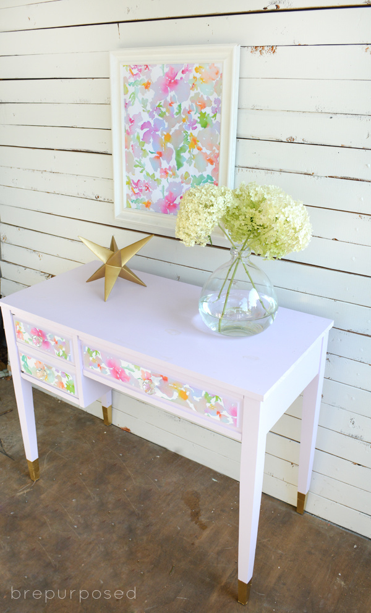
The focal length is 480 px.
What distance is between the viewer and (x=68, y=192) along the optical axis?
2043mm

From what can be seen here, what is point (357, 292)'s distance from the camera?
145cm

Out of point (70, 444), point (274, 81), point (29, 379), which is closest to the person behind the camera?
point (274, 81)

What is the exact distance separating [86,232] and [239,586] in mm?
1430

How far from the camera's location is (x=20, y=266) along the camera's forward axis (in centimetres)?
242

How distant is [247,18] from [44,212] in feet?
3.96

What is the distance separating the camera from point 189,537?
1.66 metres

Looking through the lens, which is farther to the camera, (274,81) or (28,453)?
(28,453)

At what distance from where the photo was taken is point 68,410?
2371 millimetres

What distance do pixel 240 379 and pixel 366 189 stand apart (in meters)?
0.65

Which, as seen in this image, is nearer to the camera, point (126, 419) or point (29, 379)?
point (29, 379)

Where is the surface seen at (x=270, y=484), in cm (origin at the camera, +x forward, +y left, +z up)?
(184, -32, -68)

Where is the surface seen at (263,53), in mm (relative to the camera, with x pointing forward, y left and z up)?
(1395, -225, 735)

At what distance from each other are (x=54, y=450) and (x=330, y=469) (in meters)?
1.15

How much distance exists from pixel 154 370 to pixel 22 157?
1.36 m

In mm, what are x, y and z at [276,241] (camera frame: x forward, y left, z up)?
(1228, -231, 167)

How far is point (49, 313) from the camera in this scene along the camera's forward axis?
1.53 meters

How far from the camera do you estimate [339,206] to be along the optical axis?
4.59 feet

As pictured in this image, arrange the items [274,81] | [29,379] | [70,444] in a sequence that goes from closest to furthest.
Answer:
[274,81] → [29,379] → [70,444]

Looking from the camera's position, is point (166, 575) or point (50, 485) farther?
point (50, 485)

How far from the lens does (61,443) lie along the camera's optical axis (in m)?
2.12

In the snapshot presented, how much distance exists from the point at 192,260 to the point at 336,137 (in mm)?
655

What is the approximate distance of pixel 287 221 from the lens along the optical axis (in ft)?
3.91
